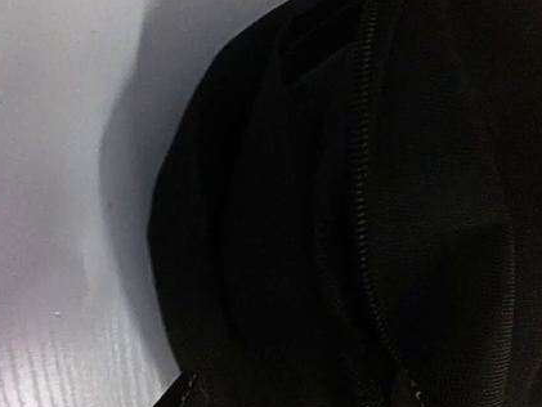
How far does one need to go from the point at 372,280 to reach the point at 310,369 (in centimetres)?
3.2

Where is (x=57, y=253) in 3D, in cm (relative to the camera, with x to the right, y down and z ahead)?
(-6.8, 1.7, 12.9)

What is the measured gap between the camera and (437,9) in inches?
4.43

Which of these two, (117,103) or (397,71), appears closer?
(397,71)

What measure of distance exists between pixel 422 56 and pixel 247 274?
0.076 m

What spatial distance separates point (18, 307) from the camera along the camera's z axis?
120 millimetres

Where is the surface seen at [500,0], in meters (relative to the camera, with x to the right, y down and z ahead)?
(0.077, -0.068, 0.123)

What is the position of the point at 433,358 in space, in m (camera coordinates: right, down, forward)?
(0.039, 0.039, 0.099)

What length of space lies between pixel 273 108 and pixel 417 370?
3.07 inches

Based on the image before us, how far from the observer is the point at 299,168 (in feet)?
0.366

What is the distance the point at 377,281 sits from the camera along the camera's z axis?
99 mm

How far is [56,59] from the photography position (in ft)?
0.406

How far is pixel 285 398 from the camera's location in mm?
118

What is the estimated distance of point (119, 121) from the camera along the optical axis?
14.1 centimetres

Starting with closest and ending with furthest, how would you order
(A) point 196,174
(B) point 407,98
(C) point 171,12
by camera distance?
1. (B) point 407,98
2. (A) point 196,174
3. (C) point 171,12

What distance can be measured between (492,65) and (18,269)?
163mm

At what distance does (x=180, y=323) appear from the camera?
5.19 inches

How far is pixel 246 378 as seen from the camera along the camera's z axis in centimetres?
12.3

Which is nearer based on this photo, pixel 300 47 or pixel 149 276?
pixel 300 47

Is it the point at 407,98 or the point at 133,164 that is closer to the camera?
the point at 407,98

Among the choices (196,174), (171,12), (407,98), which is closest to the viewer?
(407,98)
